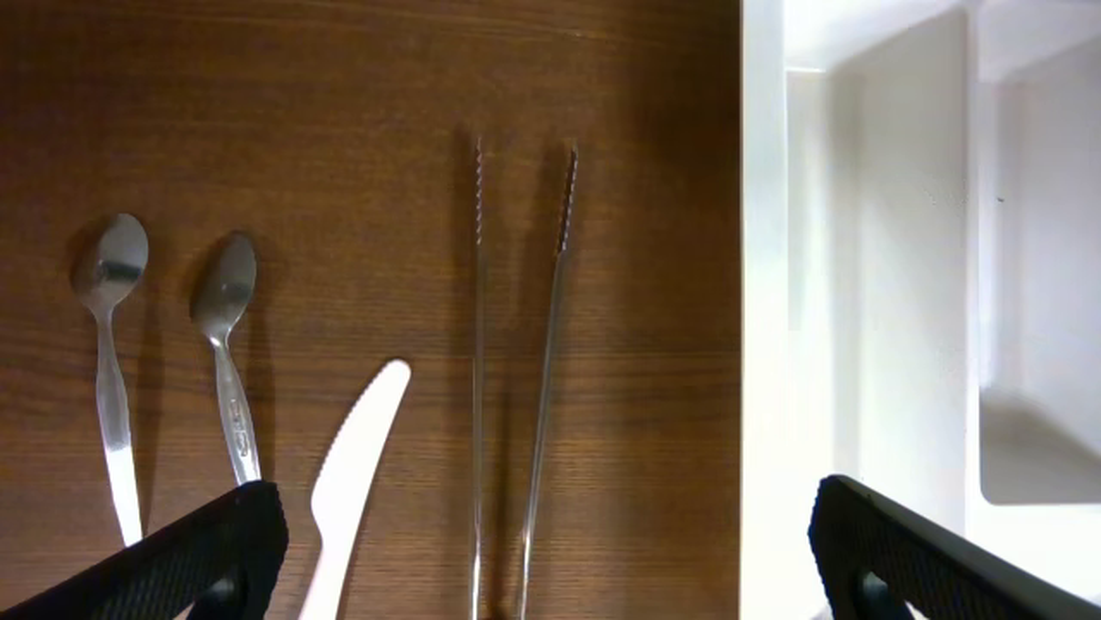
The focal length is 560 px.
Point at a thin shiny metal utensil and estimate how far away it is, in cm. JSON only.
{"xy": [572, 179], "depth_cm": 24.8}
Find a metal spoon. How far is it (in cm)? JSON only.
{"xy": [224, 295], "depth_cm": 23.3}
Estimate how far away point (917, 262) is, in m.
0.229
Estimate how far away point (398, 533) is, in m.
0.240
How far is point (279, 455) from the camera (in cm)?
23.6
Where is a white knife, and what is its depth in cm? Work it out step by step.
Pixel: (346, 476)
Endpoints: (317, 479), (366, 494)
Size in pixels = √((366 - 317)² + (494 - 479)²) = 51 px
Actual size ≈ 2.2 cm
Depth = focal length · actual size / size in pixels = 560 · 2.2 / 51 = 24.2 cm
